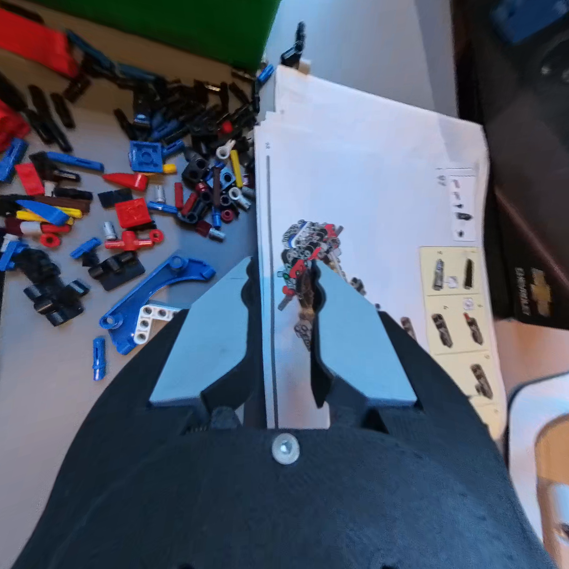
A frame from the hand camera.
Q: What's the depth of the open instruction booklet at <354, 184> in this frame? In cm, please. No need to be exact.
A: 17
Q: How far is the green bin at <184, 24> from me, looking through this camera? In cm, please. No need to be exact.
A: 13
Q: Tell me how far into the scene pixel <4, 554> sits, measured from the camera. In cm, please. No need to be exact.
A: 13
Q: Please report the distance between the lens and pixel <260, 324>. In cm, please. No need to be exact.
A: 15
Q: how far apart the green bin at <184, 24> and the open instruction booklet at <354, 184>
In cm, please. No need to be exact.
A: 13
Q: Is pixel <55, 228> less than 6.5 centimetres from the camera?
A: Nope.
